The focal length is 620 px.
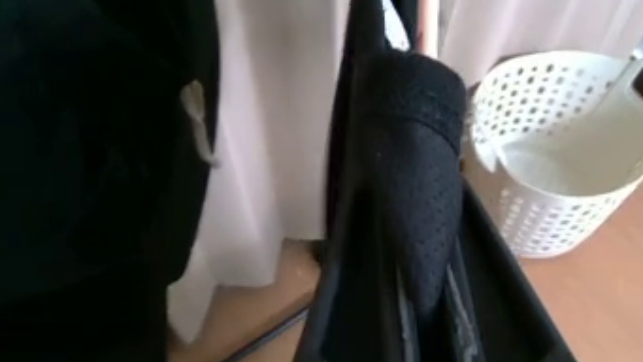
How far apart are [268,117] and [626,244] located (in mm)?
954

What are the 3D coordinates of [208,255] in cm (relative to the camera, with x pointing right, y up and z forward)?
(-21.8, -14.7, 121.4)

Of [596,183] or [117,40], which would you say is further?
[596,183]

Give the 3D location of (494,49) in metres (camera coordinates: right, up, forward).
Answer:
(0.327, 0.246, 1.146)

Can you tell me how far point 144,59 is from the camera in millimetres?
370

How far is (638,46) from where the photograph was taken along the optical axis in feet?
5.19

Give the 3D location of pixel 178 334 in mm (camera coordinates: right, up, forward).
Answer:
(-290, -315, 1263)

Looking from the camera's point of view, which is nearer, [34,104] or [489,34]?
[34,104]

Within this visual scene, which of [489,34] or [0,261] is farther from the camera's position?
[489,34]

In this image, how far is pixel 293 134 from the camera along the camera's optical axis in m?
1.04

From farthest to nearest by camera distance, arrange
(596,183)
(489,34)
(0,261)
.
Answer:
(596,183), (489,34), (0,261)

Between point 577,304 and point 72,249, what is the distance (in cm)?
123.5

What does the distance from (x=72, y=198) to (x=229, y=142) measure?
1.946ft

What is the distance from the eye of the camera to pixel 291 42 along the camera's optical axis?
0.87 meters

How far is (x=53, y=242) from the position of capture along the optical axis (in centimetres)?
34.3

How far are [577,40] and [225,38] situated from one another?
90.6 centimetres

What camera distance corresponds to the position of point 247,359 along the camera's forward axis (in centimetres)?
128.6

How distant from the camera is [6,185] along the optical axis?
1.058 feet

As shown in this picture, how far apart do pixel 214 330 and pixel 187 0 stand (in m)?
0.95

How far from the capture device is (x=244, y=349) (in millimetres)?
1286

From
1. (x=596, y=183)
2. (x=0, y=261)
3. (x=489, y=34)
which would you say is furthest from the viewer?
(x=596, y=183)

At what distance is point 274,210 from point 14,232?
0.90 metres

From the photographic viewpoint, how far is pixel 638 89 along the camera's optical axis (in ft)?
4.32
